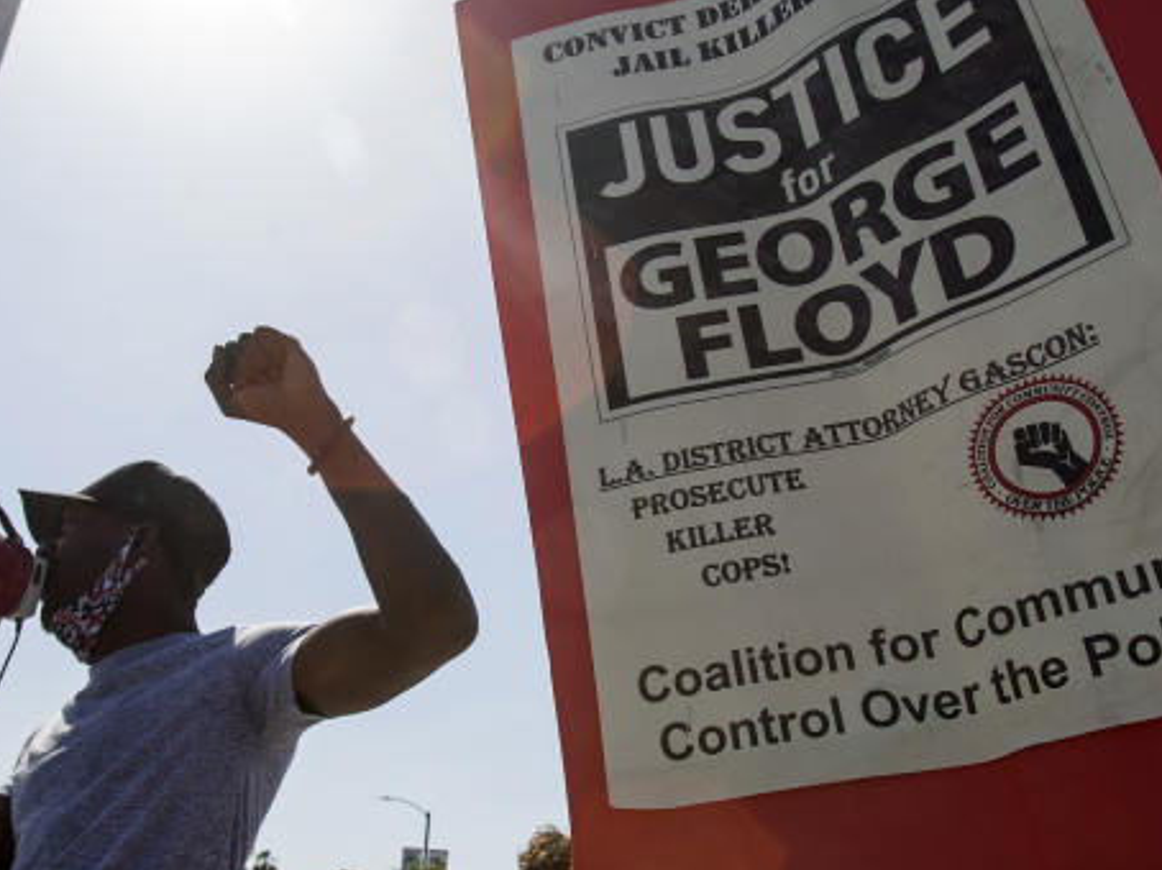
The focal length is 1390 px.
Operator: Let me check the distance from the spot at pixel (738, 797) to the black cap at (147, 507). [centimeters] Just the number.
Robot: 109.6
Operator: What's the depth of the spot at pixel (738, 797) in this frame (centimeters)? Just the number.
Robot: 84.2
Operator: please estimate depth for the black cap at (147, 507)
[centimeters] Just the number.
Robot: 176.2
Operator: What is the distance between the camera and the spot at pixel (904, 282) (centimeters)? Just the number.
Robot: 89.3
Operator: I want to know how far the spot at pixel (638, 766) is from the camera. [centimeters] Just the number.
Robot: 86.2
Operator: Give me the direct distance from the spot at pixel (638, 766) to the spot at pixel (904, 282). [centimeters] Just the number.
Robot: 35.2
